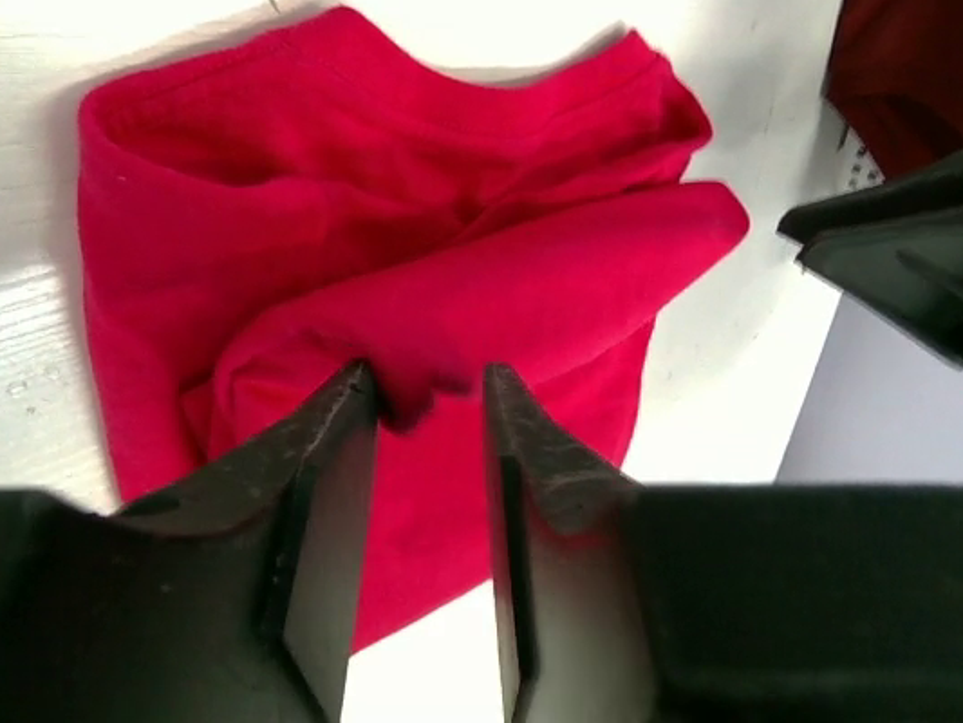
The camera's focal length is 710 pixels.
Tell me the along-axis distance from the gripper's tips to the red cloth at column 306, row 203. (in millimetres) Digits only.

53

To grab the red cloth at column 306, row 203, do I steer left or right?

left

